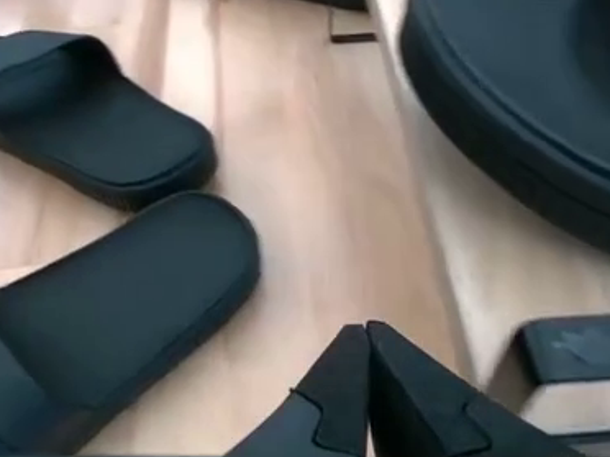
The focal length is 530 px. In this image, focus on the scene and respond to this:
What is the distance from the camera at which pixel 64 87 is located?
0.39 meters

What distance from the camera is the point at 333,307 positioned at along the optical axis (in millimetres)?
293

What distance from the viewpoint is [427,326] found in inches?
11.13

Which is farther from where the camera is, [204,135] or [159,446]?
[204,135]

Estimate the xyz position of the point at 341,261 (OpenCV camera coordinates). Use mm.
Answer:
(22, 20, 314)

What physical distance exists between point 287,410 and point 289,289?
0.24 meters

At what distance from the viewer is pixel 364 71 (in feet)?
1.43

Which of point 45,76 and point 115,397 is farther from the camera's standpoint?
point 45,76

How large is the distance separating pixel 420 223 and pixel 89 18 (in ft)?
1.27

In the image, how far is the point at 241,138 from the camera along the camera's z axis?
0.39 meters

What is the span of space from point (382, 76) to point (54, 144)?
0.25 meters

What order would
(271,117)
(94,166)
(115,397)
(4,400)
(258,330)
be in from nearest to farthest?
(4,400)
(115,397)
(258,330)
(94,166)
(271,117)

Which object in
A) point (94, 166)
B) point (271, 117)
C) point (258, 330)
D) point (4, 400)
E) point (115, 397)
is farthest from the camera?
point (271, 117)

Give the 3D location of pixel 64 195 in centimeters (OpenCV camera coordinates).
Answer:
(-16.3, -2.2, 36.1)

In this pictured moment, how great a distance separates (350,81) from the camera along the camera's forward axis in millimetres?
428

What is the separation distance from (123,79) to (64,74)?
0.132ft

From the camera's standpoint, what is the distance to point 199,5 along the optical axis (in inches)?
20.37

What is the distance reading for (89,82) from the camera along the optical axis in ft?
1.28

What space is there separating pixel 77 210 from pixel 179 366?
14.1cm

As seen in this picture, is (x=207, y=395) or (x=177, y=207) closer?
(x=207, y=395)

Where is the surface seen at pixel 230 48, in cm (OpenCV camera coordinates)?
(-6.5, -15.6, 46.7)

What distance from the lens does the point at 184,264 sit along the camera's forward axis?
0.930 ft

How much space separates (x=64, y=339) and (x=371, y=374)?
0.722 ft
